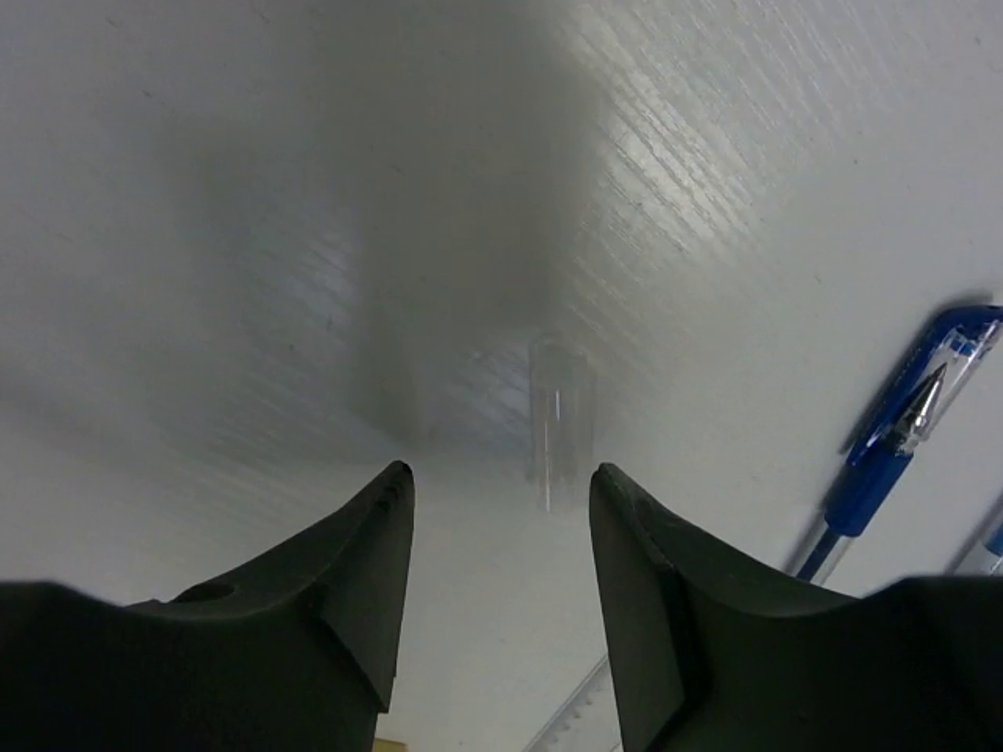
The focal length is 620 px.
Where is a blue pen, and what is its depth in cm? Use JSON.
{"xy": [959, 337], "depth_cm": 14.0}
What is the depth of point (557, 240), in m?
0.125
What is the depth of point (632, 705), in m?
0.099
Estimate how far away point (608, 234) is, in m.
0.125
